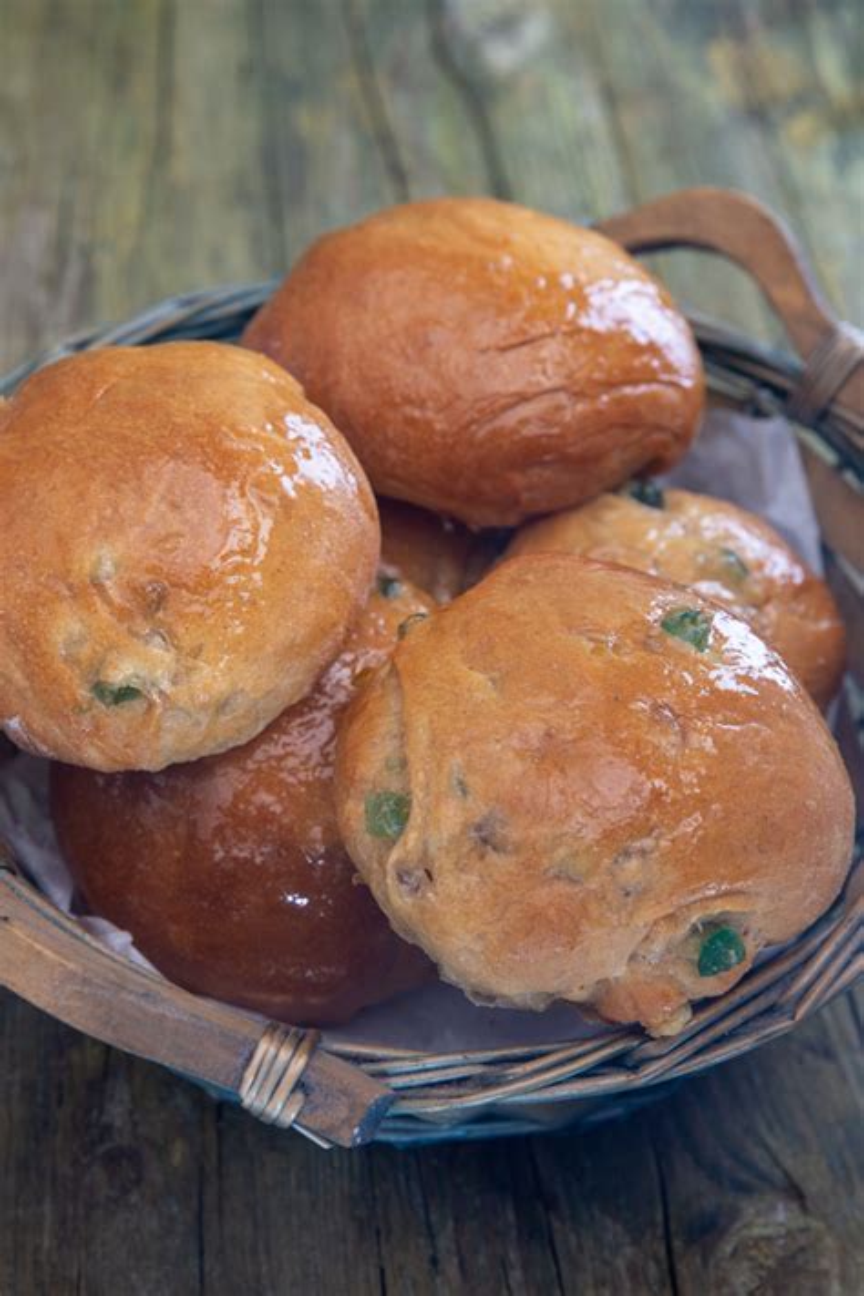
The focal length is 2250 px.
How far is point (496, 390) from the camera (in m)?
0.51
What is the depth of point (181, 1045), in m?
0.42
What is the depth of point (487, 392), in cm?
50.5
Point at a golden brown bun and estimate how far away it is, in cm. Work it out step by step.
Position in the image: (591, 792)
Edge pixels: (343, 726), (846, 861)
Span in the image = √((846 - 343)² + (861 - 726)²) = 521 px
True span ≈ 10.0 cm
Depth = focal length · true span / span in the image = 2250 · 10.0 / 521 = 43.2 cm
